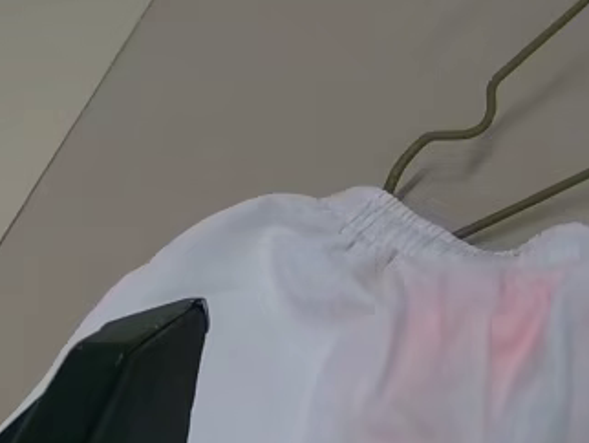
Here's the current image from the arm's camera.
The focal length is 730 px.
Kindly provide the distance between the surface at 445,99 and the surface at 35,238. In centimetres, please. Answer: 20.6 centimetres.
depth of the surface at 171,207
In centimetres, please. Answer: 34.1 centimetres.
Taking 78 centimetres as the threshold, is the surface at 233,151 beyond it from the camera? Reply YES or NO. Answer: NO.
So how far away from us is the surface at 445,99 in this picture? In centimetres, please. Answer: 35.9 centimetres.
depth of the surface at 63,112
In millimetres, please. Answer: 425 millimetres.
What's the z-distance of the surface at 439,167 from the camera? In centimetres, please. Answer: 32.1 centimetres.
